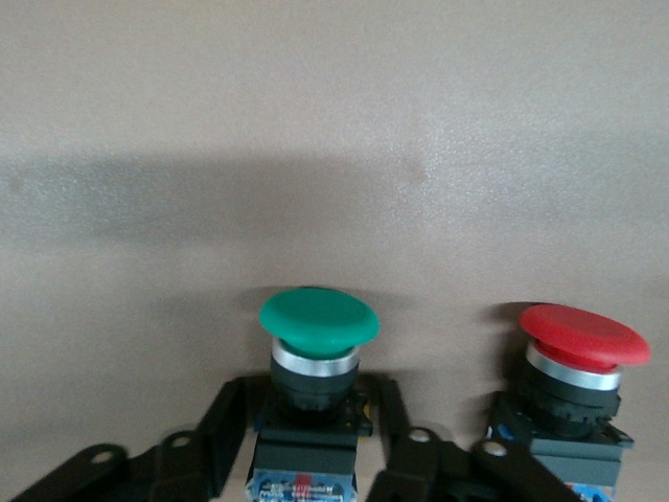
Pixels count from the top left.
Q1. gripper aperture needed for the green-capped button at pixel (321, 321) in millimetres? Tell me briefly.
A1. 38 mm, roughly.

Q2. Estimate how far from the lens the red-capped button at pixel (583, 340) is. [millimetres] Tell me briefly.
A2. That's 125 mm.

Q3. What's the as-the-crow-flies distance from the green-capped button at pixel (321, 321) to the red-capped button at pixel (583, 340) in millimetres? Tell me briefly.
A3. That's roughly 82 mm.

